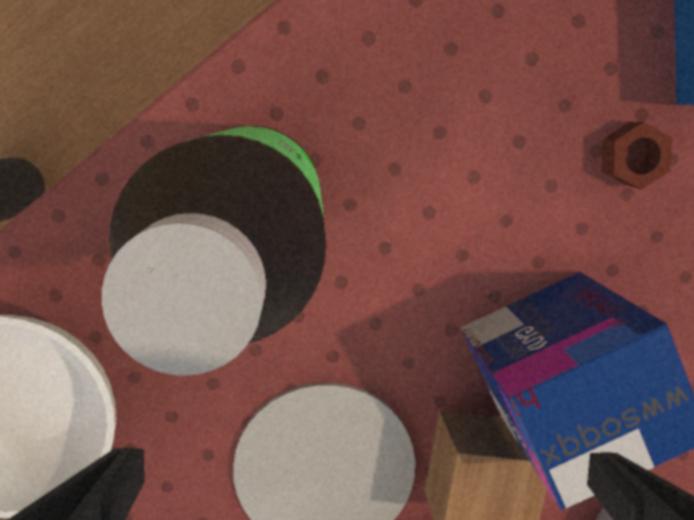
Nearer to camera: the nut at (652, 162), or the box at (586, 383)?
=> box
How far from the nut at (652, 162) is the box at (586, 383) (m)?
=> 0.118
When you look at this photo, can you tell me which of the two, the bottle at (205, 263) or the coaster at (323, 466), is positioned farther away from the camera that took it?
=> coaster
